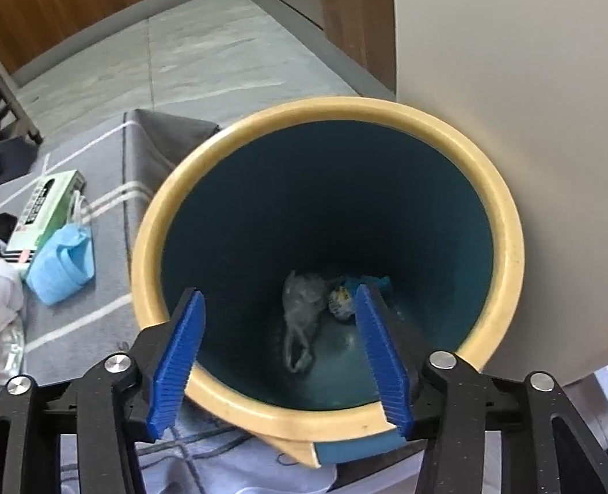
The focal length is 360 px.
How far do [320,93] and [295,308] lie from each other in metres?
0.50

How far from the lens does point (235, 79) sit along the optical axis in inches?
31.76

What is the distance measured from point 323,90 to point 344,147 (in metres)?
0.49

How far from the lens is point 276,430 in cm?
15.5

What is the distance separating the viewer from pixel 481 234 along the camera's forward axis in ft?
0.73

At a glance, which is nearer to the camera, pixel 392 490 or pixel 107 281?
pixel 107 281

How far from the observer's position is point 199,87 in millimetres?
817

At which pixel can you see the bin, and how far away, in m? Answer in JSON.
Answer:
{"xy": [506, 229], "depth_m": 0.192}

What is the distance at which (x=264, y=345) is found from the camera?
1.355 feet

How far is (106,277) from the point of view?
25.8cm

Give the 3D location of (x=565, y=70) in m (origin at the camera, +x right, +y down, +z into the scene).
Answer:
(0.138, -0.084, 0.128)

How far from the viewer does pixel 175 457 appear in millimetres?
189

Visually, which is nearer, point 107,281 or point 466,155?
point 466,155

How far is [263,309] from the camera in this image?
1.394 ft

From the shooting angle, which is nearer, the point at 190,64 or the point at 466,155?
the point at 466,155

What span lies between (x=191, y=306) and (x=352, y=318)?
1.157ft

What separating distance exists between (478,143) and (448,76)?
0.06 m

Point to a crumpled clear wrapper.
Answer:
[301, 315]

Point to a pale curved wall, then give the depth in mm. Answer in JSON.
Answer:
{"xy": [569, 56], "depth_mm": 121}

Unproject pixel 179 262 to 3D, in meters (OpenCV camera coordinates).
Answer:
(-0.094, 0.013, 0.258)

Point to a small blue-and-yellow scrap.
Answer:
(348, 295)
